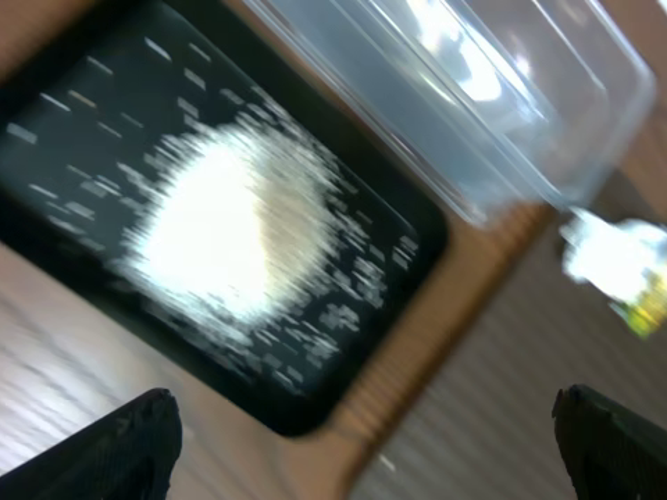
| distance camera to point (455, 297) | 36.5 cm |
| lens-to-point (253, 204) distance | 31.9 cm |
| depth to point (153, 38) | 30.5 cm |
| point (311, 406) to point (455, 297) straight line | 14.2 cm |
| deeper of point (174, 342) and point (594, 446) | point (174, 342) |
